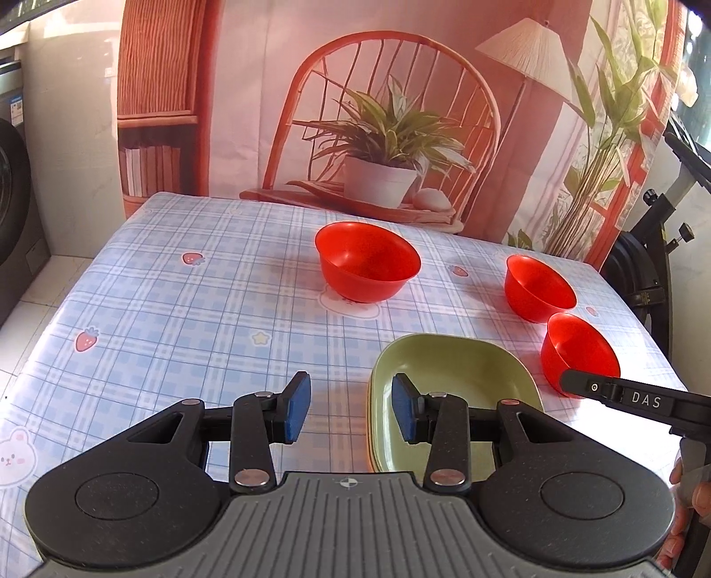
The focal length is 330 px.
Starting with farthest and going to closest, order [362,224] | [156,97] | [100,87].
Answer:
[100,87]
[156,97]
[362,224]

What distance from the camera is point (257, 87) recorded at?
46.3 centimetres

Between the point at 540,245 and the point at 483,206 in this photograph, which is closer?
the point at 483,206

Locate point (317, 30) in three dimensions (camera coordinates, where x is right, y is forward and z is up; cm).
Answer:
(-4.9, 40.3, 43.3)

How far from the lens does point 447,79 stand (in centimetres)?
46.9

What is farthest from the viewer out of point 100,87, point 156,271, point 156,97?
point 100,87

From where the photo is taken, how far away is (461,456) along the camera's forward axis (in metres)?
0.07

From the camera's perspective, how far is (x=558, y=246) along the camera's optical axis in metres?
0.73

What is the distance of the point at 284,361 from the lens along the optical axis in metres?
0.28

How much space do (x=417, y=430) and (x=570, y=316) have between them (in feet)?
1.18

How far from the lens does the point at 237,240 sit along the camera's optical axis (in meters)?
0.41

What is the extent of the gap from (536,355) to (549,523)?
372 millimetres

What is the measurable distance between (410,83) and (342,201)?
0.851 ft

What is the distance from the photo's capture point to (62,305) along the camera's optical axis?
26.1 centimetres

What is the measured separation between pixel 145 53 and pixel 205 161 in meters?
0.25

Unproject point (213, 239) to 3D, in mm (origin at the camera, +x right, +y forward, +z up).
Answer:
(-175, 400, 77)

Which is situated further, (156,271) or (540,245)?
(540,245)

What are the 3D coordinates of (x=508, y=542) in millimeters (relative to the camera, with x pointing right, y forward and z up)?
(26, 39, -40)

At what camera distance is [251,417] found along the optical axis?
8.4cm

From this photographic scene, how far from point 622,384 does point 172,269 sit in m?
0.43

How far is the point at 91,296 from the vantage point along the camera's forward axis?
0.28 meters

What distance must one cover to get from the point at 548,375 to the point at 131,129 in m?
0.76

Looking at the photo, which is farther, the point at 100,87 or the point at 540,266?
the point at 100,87
